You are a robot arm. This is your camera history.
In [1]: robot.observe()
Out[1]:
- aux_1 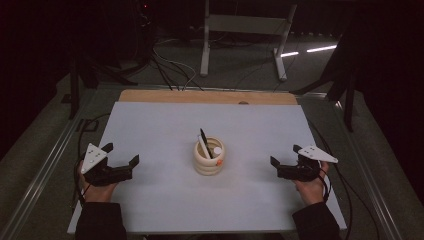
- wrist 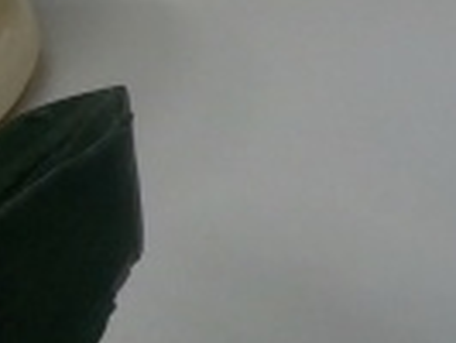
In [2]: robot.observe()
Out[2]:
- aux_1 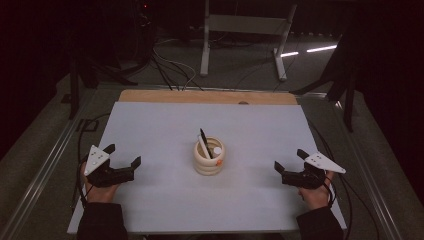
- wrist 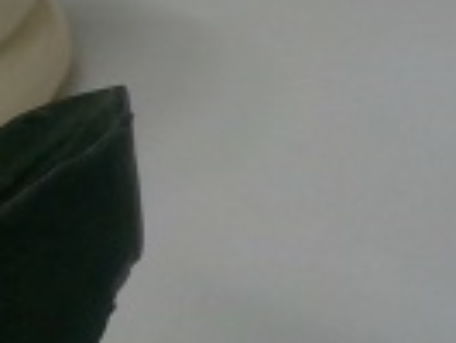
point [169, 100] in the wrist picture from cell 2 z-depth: 27.9 cm.
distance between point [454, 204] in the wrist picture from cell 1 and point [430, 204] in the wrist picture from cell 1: 0.7 cm.
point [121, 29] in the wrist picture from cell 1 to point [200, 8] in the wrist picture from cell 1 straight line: 2.9 cm.
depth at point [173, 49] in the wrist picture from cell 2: 30.3 cm.
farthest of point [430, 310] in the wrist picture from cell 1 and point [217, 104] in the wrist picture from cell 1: Point [217, 104] in the wrist picture from cell 1.
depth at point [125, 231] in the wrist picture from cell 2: 8.7 cm.
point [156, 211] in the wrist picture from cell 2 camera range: 24.2 cm.
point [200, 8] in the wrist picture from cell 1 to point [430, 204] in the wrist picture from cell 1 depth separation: 8.3 cm.
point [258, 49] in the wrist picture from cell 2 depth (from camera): 29.2 cm.
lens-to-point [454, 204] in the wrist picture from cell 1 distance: 20.7 cm.
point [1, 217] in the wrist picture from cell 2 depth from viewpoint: 7.0 cm.
